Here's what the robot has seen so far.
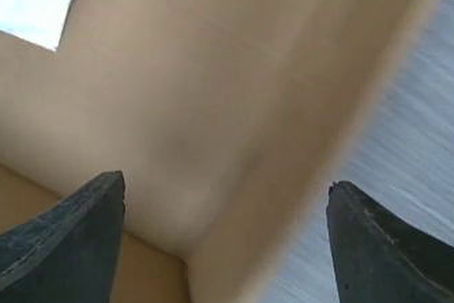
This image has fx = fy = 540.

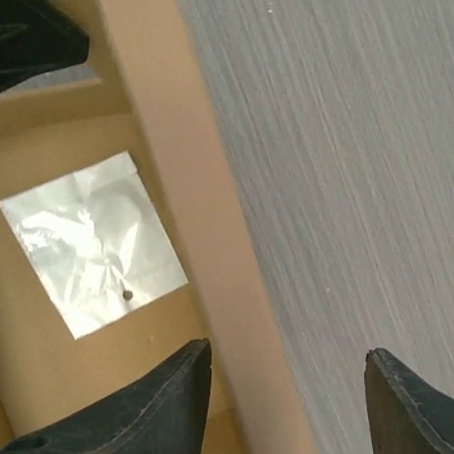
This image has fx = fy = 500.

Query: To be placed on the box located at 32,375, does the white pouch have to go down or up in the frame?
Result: Down.
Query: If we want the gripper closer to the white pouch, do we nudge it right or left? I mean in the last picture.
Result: Left.
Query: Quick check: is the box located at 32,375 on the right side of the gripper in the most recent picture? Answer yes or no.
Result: No.
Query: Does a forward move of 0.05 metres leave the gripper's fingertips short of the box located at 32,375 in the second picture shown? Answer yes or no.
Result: Yes.
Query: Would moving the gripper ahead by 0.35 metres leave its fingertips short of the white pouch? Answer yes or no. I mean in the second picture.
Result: No.
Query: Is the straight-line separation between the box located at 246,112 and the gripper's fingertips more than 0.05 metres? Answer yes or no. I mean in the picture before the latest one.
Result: Yes.
